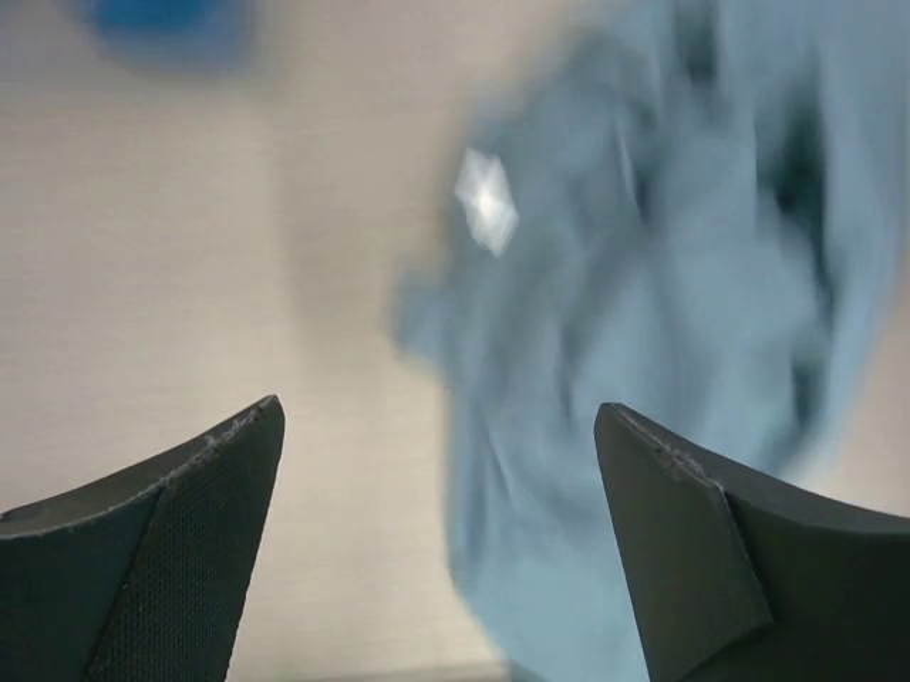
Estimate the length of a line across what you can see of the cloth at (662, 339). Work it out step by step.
Real size ≈ 24.7 cm
Edges: (400, 334), (871, 343)
Apparent size = sqrt((871 - 400)^2 + (343 - 334)^2) = 471 px
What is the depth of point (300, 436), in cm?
34.8
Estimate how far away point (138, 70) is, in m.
0.318
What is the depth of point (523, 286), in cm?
33.2
